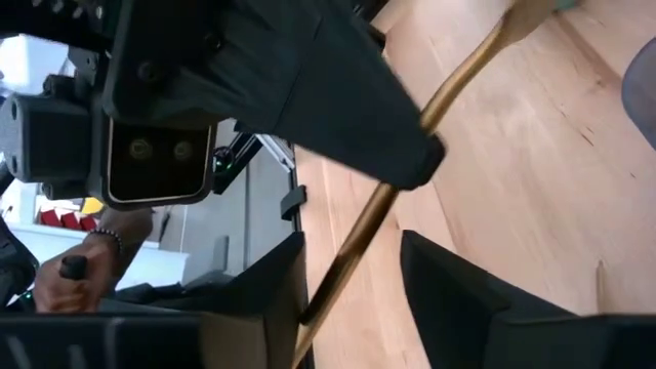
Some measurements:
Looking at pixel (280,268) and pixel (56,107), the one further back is pixel (56,107).
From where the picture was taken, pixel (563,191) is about 20.8 cm away.
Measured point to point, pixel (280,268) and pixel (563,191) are 20.7 cm apart.
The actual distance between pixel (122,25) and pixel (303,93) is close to 4.5 cm.
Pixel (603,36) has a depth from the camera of 21.1 cm.
